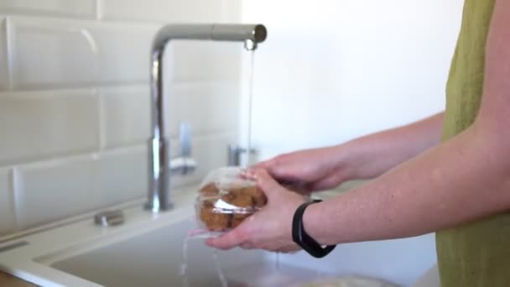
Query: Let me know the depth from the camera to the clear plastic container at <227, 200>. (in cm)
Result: 128.2 centimeters
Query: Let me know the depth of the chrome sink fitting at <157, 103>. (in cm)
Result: 146.6 centimeters
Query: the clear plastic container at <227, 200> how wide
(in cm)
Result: 9.7 centimeters
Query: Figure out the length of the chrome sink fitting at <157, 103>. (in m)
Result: 0.315 meters
